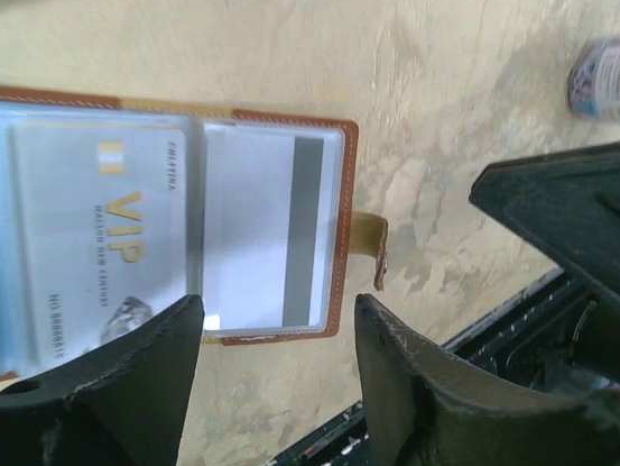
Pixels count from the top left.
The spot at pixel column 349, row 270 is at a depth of 23.7 centimeters.
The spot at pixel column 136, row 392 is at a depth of 8.5 centimeters.
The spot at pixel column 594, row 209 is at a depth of 13.1 centimeters.
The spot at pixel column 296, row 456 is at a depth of 25.3 centimeters.
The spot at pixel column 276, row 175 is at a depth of 18.4 centimeters.
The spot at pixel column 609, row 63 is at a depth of 28.0 centimeters.
